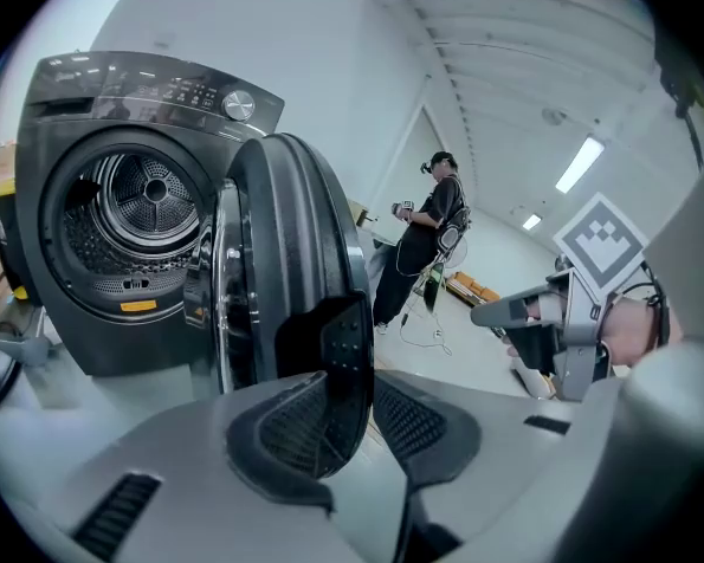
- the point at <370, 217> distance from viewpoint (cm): 175.6
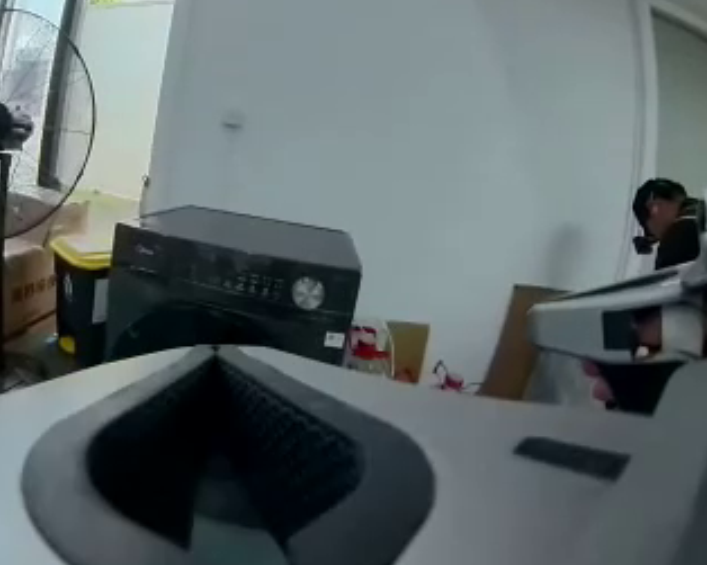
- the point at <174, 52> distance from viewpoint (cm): 111.7
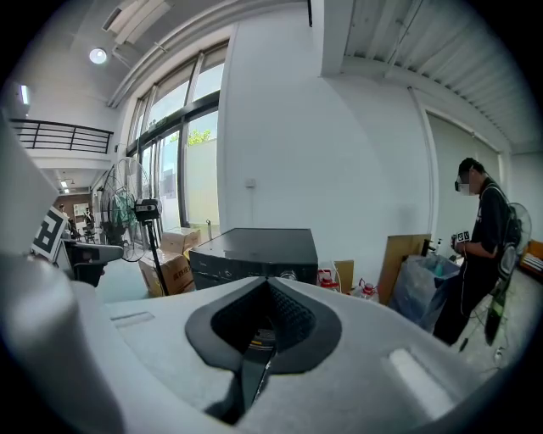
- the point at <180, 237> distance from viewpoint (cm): 135.2
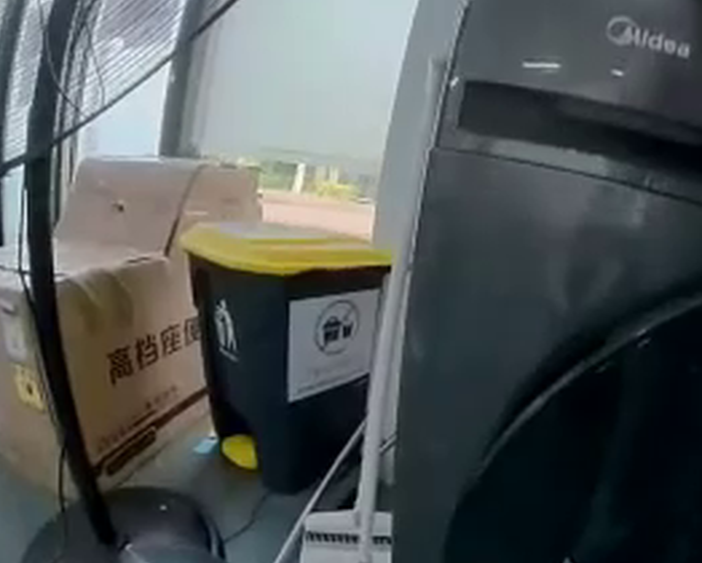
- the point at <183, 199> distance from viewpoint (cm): 108.6
